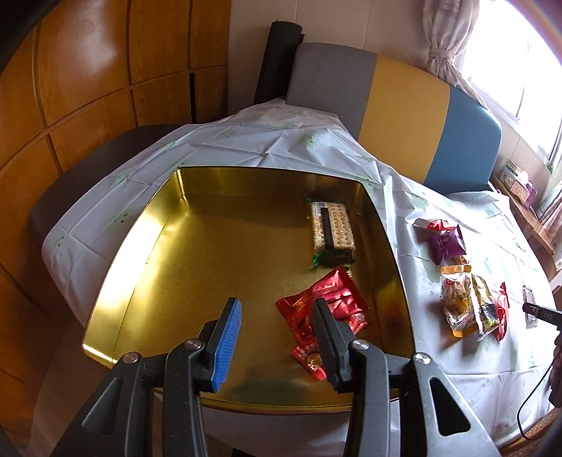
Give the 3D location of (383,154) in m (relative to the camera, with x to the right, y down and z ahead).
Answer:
(0.489, -0.417, 0.836)

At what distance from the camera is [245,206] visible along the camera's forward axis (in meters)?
0.300

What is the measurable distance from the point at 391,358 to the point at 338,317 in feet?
0.342

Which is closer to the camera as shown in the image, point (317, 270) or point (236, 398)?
point (236, 398)

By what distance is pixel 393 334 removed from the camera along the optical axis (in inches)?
6.48

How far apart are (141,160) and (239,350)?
0.461m

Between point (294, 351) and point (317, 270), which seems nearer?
point (294, 351)

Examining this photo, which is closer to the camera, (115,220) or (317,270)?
(317,270)

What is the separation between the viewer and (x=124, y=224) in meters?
0.269

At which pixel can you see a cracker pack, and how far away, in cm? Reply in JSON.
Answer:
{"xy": [332, 228], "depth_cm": 24.8}

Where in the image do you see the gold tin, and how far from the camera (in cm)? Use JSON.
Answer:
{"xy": [116, 281], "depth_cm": 16.9}

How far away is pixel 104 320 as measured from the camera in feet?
0.475

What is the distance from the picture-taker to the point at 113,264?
0.165 metres

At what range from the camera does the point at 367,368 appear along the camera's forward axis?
0.061 meters

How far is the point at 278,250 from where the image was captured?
255 millimetres

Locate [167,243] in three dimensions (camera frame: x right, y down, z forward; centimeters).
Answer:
(-13.7, -0.4, 24.9)

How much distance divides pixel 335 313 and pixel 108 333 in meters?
0.214

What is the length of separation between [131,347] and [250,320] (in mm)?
127

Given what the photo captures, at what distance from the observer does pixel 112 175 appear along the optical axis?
359 mm
